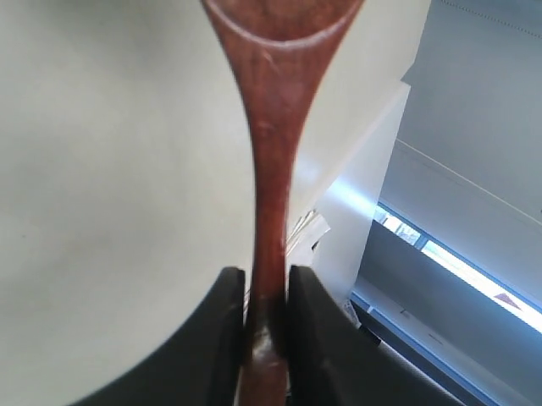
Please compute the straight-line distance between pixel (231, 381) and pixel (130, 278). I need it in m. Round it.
0.2 m
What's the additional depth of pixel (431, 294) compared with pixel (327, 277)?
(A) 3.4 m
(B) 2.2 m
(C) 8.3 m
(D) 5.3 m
B
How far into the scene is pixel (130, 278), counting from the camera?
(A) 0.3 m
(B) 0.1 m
A
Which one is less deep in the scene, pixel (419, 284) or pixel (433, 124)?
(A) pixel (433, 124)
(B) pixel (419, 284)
A
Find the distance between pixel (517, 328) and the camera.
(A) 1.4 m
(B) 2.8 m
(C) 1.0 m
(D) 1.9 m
B
